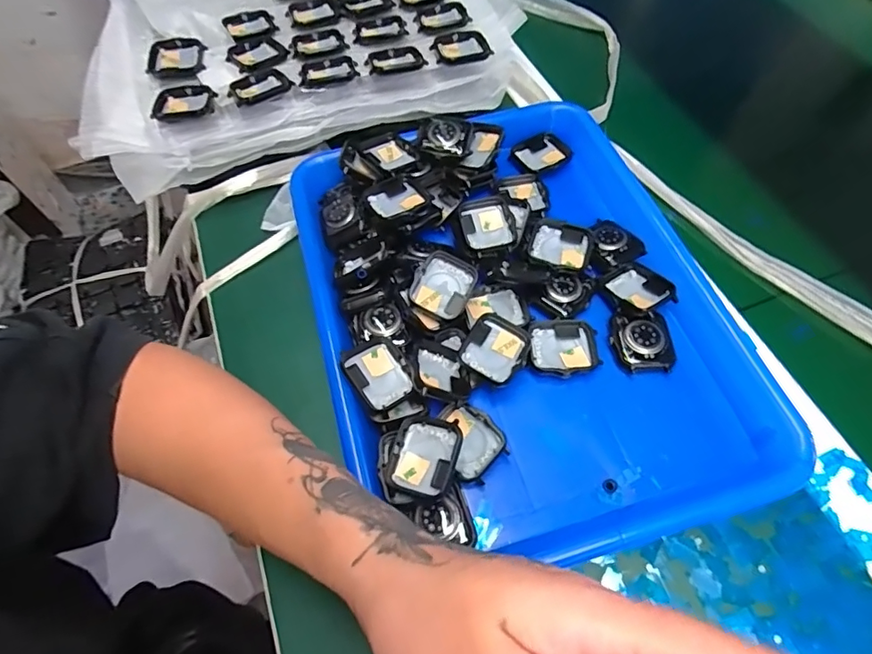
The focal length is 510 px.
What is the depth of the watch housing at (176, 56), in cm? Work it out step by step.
Opposite edges: (148, 55), (206, 49)
Physical size ≈ 5.1 cm
Size in the image = sqrt((206 - 148)^2 + (55 - 49)^2) = 58 px
Distance = focal length * physical size / size in the image = 510 * 5.1 / 58 = 44.8 cm
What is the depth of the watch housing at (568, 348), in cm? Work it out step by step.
Opposite edges: (529, 359), (599, 359)
Physical size ≈ 4.6 cm
Size in the image = 599 - 529 = 70 px
Distance = focal length * physical size / size in the image = 510 * 4.6 / 70 = 33.5 cm
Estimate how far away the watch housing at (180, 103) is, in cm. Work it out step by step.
Opposite edges: (153, 106), (217, 95)
Physical size ≈ 5.3 cm
Size in the image = sqrt((217 - 153)^2 + (106 - 95)^2) = 65 px
Distance = focal length * physical size / size in the image = 510 * 5.3 / 65 = 41.6 cm
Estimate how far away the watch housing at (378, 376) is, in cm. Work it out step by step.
Opposite edges: (361, 345), (397, 405)
Physical size ≈ 4.2 cm
Size in the image = sqrt((397 - 361)^2 + (405 - 345)^2) = 70 px
Distance = focal length * physical size / size in the image = 510 * 4.2 / 70 = 30.6 cm
